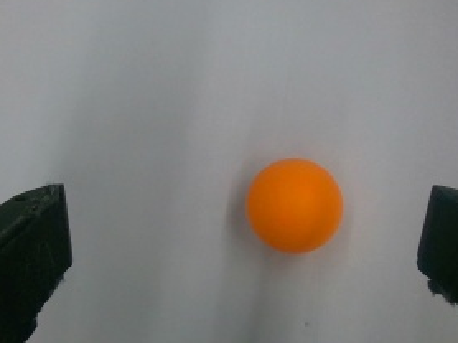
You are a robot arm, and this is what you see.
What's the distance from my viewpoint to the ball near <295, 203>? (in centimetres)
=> 13.9
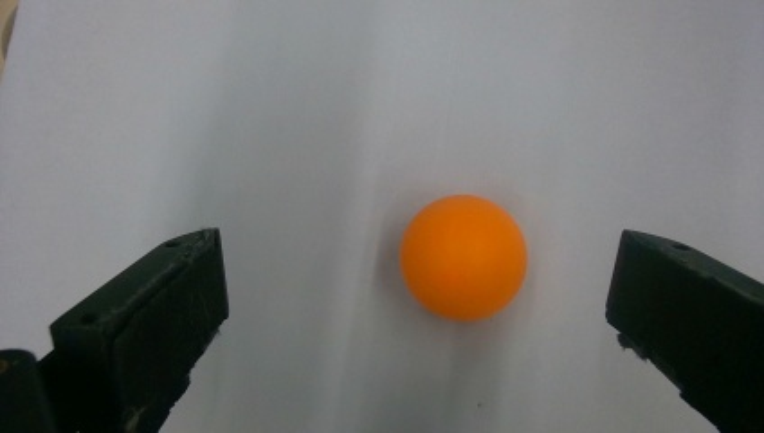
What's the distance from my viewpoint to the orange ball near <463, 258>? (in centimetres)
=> 11.3
